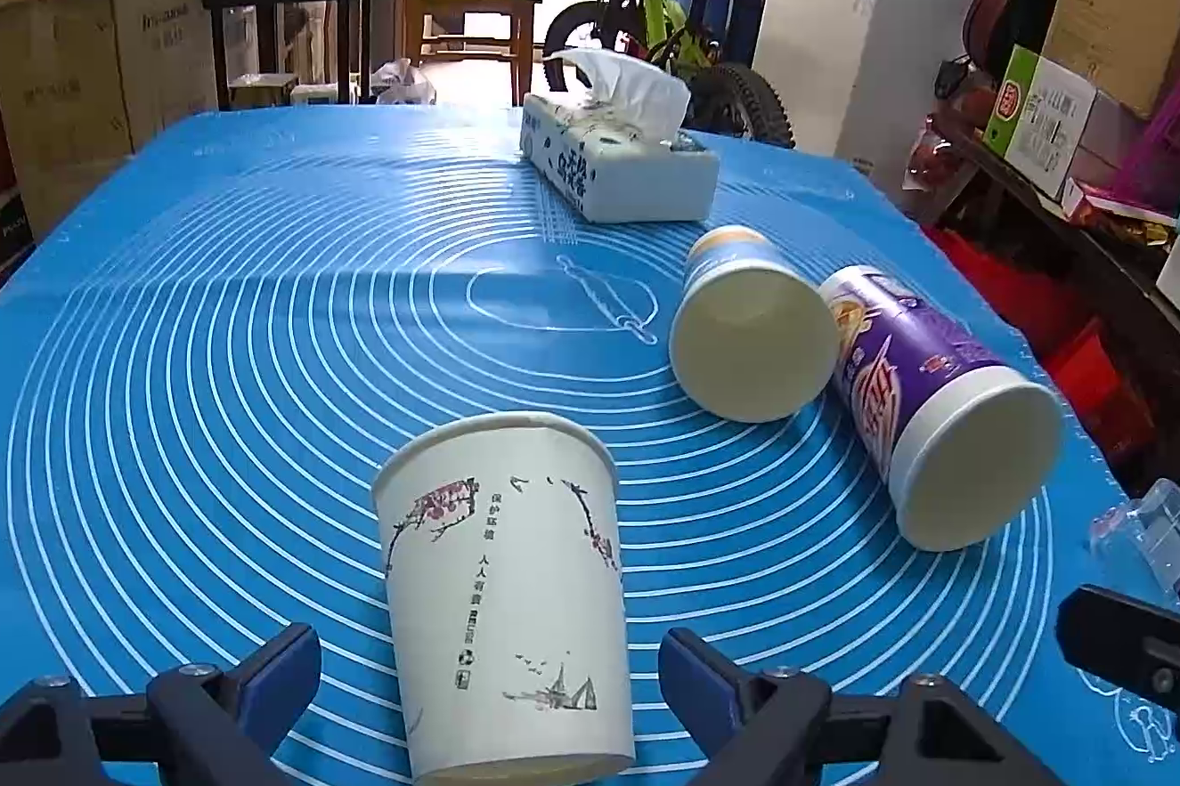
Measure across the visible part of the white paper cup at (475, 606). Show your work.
True size ≈ 5.1 cm
Edge pixels: (391, 618), (621, 587)
Size in pixels = √((621 - 391)² + (618 - 587)²) = 232 px
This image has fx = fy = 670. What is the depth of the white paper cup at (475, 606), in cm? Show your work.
Distance from the camera = focal length · true size / size in pixels = 670 · 5.1 / 232 = 14.7 cm
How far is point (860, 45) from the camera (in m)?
1.01
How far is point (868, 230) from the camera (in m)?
0.45
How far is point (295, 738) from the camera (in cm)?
16.7
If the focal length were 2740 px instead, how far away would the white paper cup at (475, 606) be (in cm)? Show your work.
Distance from the camera = focal length · true size / size in pixels = 2740 · 5.1 / 232 = 60.2 cm
